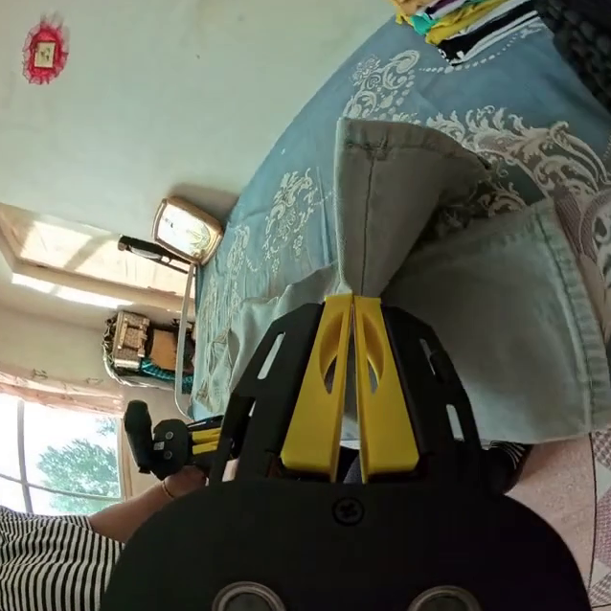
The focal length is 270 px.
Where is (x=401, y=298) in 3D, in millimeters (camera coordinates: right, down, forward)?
(120, -9, 322)

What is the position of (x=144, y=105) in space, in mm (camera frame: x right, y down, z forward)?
(-660, -755, 783)

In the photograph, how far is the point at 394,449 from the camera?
2.36 inches

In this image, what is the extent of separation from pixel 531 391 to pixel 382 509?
0.221 m

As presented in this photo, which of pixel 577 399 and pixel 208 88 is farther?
pixel 208 88

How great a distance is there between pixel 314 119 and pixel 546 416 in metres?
0.879

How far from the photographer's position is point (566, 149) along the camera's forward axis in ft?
0.521

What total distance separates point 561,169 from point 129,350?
122.27 inches

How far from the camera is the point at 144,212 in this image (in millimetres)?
1335

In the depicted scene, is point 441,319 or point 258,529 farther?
point 441,319

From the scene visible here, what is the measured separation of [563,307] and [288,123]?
3.413ft

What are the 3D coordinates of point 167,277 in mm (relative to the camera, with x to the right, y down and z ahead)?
(-1171, -233, 2131)

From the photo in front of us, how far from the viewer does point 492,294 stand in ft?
0.726

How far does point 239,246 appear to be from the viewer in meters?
1.031

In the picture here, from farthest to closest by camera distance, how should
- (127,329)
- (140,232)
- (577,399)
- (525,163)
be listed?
(127,329) → (140,232) → (525,163) → (577,399)

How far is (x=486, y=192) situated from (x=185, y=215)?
1347 millimetres

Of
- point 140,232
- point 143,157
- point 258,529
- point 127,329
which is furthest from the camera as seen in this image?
point 127,329

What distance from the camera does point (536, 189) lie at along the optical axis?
0.620 ft

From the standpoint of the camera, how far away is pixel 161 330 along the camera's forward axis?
2.771 meters

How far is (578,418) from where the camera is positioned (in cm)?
12.8

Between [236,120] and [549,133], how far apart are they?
102.3 centimetres

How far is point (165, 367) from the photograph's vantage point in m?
2.648

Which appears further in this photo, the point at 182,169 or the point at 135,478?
the point at 135,478
